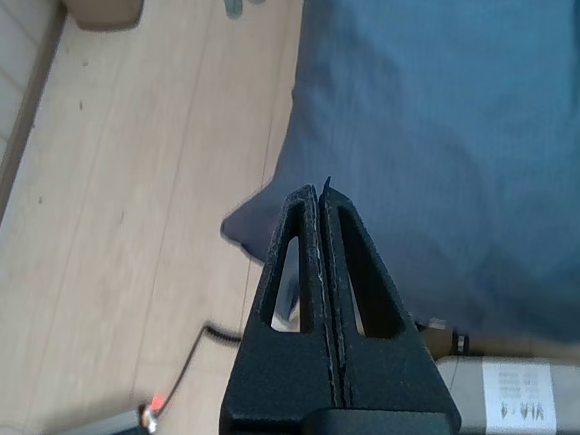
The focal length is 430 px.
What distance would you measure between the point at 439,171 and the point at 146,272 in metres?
0.94

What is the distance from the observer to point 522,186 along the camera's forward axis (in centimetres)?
39.1

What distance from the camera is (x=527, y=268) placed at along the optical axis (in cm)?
40.7

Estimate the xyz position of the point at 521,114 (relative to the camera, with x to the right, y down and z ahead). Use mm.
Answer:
(212, -95, 401)

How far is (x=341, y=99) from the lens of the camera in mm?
411

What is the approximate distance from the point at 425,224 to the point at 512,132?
0.378 ft

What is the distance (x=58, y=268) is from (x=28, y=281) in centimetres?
8.1

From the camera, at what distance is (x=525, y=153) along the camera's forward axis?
0.39 meters

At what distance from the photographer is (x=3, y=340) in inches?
42.52

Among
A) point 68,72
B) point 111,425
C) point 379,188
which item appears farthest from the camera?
point 68,72

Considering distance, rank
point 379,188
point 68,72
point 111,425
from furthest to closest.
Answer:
point 68,72, point 111,425, point 379,188

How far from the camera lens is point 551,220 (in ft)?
1.29

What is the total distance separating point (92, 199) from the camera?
1192 mm

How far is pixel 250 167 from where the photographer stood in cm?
123.0

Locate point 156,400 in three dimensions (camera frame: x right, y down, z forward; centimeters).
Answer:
(-33.0, 45.1, 106.6)

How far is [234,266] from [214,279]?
0.209ft

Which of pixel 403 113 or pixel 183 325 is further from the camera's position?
pixel 183 325

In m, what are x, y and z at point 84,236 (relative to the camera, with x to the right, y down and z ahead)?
(-0.559, 0.052, 1.167)

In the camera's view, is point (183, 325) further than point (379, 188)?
Yes

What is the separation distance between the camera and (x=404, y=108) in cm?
40.3

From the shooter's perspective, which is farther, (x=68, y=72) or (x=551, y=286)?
(x=68, y=72)

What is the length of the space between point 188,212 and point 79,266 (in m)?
0.32

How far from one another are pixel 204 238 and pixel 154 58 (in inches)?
23.14
